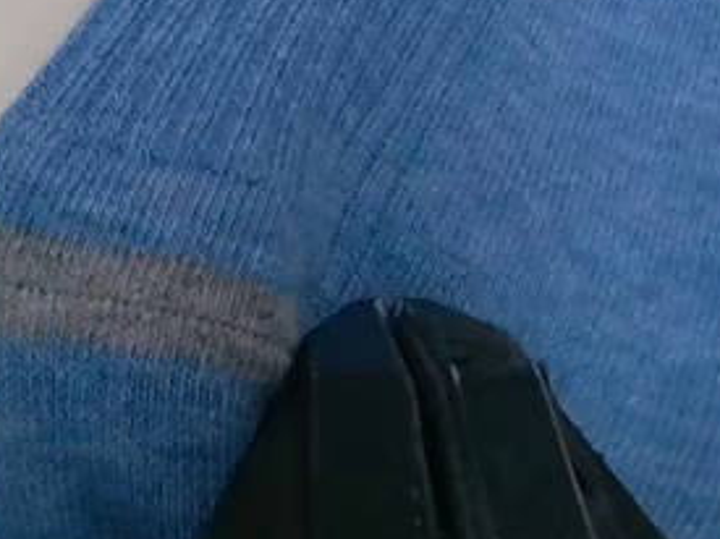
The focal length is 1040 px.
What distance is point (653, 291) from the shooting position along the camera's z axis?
0.105m

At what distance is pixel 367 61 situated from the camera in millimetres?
99

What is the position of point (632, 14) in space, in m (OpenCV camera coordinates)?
(0.031, -0.029, 0.115)

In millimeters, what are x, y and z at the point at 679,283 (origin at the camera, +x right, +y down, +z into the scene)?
(33, 1, 106)

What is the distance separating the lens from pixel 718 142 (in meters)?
0.113

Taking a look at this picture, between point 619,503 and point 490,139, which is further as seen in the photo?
point 490,139

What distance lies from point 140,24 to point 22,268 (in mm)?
25

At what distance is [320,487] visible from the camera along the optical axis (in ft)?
0.217

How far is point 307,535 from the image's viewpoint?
0.063 m

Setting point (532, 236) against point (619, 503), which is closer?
point (619, 503)

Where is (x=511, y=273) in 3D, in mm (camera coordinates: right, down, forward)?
(15, 0, 101)

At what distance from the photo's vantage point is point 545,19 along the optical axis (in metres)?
0.111

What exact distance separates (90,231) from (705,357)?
0.061 meters

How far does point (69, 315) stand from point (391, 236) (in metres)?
0.032

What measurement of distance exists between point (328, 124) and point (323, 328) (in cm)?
2.1

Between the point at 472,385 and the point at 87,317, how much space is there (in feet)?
0.099

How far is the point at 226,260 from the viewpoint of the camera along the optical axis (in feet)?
0.275

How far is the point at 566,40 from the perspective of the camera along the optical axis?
0.367 feet

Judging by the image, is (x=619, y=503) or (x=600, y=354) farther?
(x=600, y=354)

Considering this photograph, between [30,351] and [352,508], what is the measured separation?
29 millimetres

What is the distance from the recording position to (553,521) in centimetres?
6.5
